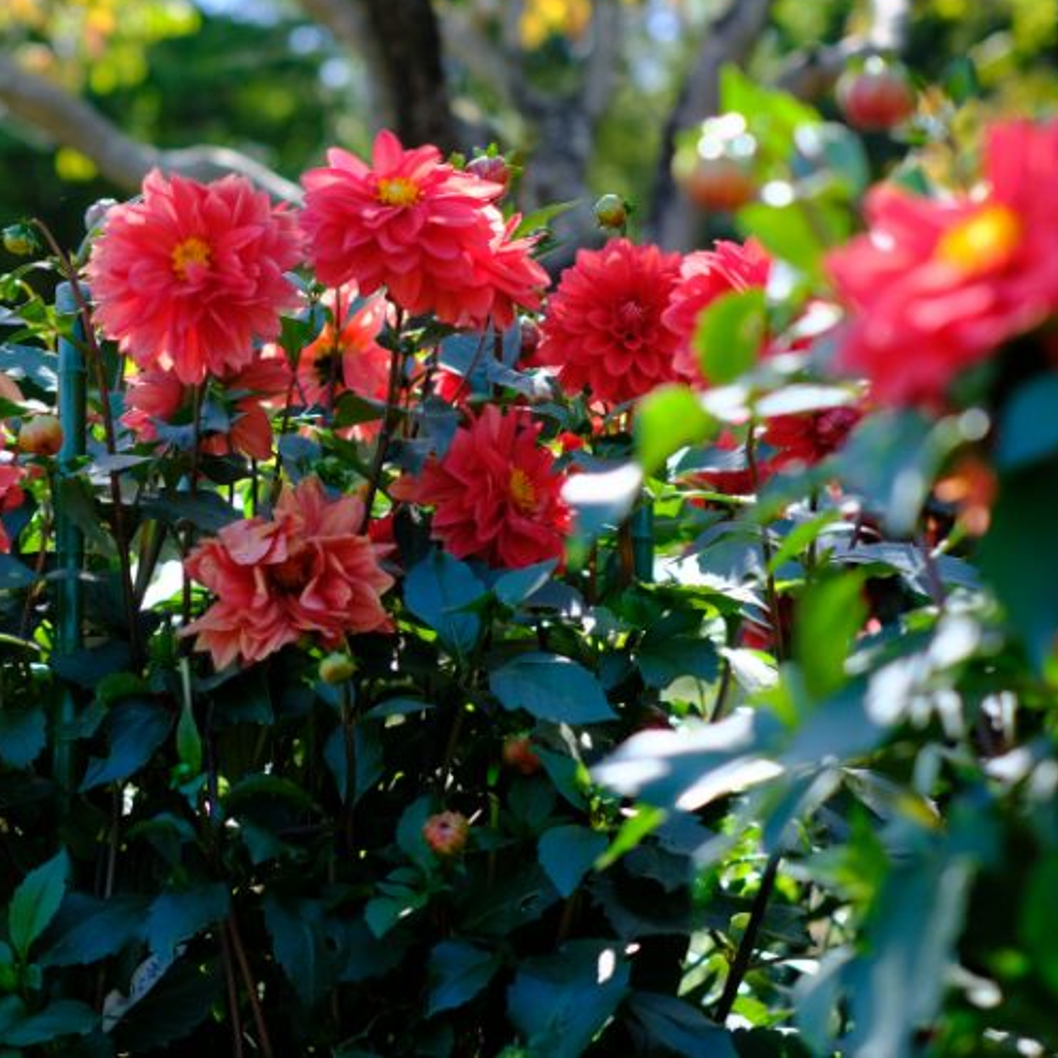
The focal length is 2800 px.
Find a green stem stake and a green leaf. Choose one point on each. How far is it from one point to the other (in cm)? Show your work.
Green stem stake: at (65, 522), depth ≈ 159.2 cm
Green leaf: at (1044, 548), depth ≈ 100.1 cm
Offset in the image plane ≈ 38.0 cm
Depth offset = 159.2 - 100.1 = 59.1 cm
Straight-line distance = sqrt(offset in the image plane^2 + depth offset^2) = sqrt(38.0^2 + 59.1^2) = 70.3 cm
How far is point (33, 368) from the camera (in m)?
1.674
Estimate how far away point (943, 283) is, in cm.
99.2
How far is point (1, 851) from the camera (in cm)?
158.0
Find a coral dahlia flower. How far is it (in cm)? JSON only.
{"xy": [994, 261], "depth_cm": 99.3}
